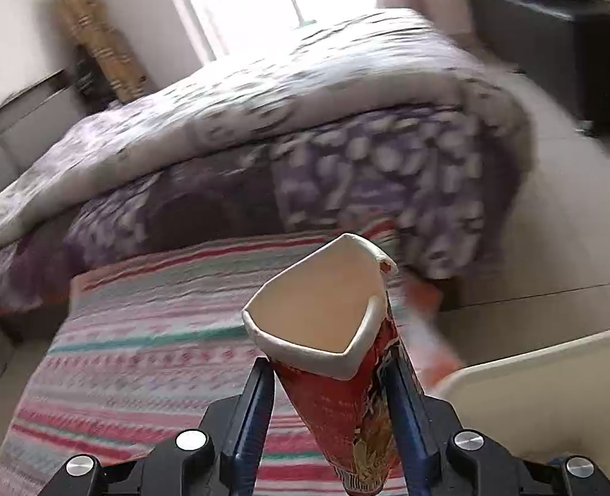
the spot at pixel x=510, y=285 to the spot at pixel x=157, y=43 straight line (m):
2.764
distance the bed at x=272, y=132 to the spot at pixel x=116, y=172 (m):
0.371
